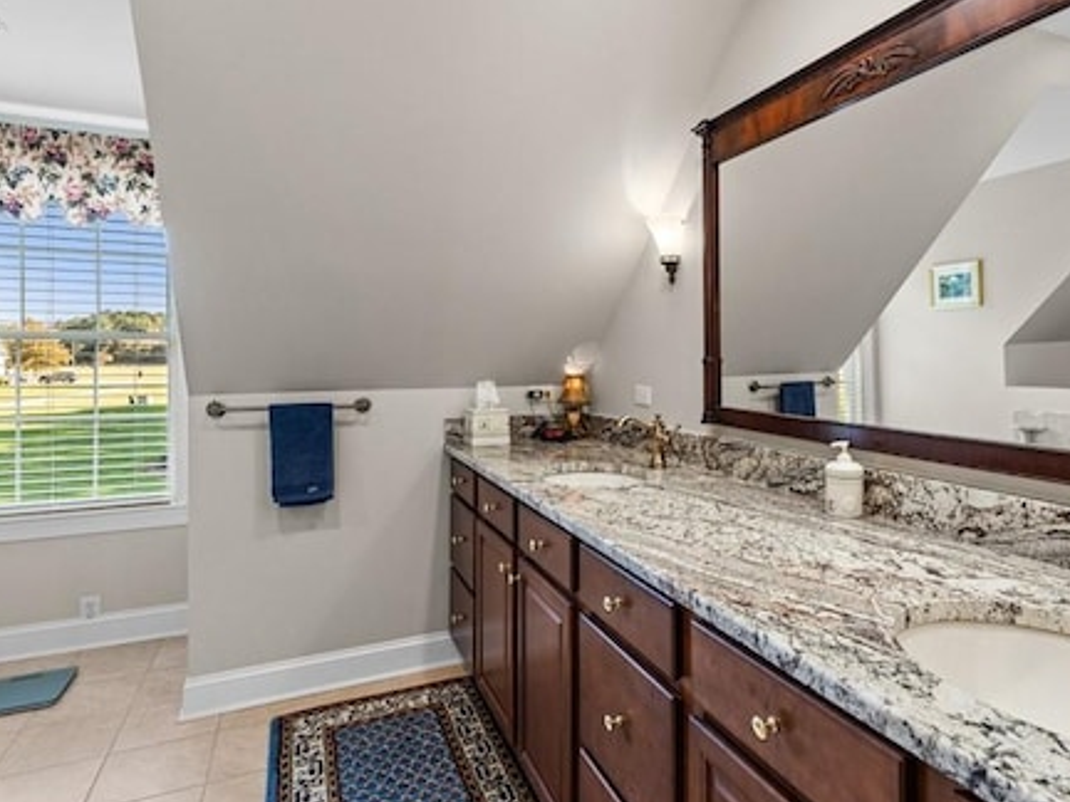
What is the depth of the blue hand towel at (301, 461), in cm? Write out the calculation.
Opposite edges: (301, 402), (301, 506)
Actual size ~ 39.9 cm
Apparent size = 506 - 402 = 104 px
Focal length ~ 690 px
Depth = focal length * actual size / apparent size = 690 * 39.9 / 104 = 264.7 cm
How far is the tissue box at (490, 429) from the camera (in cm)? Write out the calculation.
Opposite edges: (464, 427), (511, 427)
Actual size ~ 18.9 cm
Apparent size = 511 - 464 = 47 px
Depth = focal length * actual size / apparent size = 690 * 18.9 / 47 = 277.5 cm
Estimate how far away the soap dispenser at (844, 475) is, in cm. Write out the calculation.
Opposite edges: (843, 440), (843, 518)
Actual size ~ 18.2 cm
Apparent size = 518 - 440 = 78 px
Depth = focal length * actual size / apparent size = 690 * 18.2 / 78 = 161.0 cm
